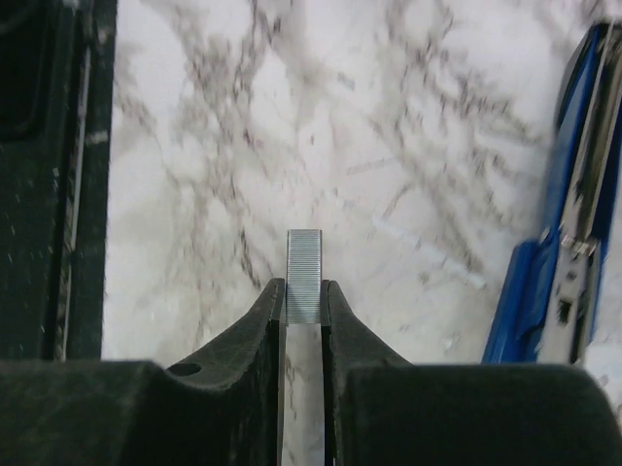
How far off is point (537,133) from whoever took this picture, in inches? 8.8 in
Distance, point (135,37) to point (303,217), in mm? 168 mm
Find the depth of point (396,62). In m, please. 0.249 m
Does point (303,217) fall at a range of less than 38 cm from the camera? Yes
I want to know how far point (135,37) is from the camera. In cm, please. 26.7 cm
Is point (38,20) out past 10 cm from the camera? Yes
